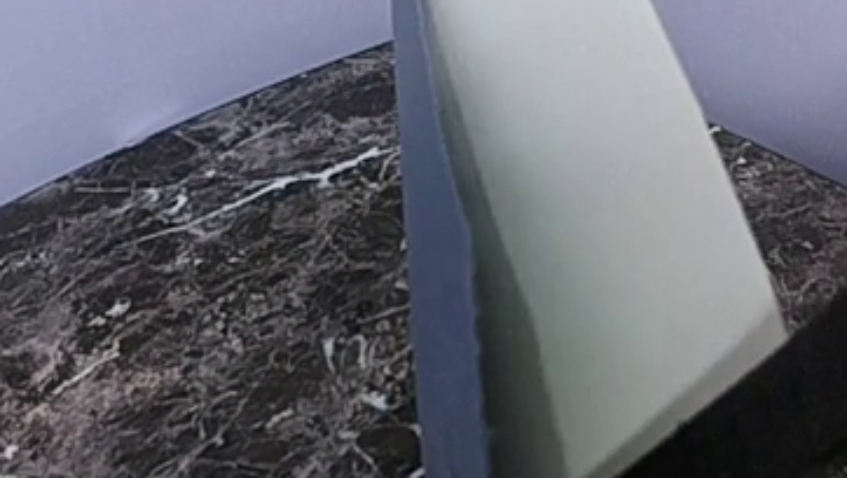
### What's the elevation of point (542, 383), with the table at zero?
Point (542, 383) is 22.4 centimetres above the table.

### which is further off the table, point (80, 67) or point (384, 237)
Of point (80, 67) and point (384, 237), point (80, 67) is higher.

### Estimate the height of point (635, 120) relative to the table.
Measured up from the table, point (635, 120) is at 24.6 centimetres.

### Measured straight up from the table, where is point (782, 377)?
Point (782, 377) is 24.1 centimetres above the table.

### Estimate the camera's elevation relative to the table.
The camera is 28.3 centimetres above the table.

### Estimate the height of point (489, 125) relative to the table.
Point (489, 125) is 24.0 centimetres above the table.

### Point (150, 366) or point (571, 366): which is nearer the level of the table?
Of point (150, 366) and point (571, 366), point (150, 366) is lower.

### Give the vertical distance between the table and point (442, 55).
Relative to the table, the height of point (442, 55) is 24.3 centimetres.

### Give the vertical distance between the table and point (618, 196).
Point (618, 196) is 24.0 centimetres above the table.

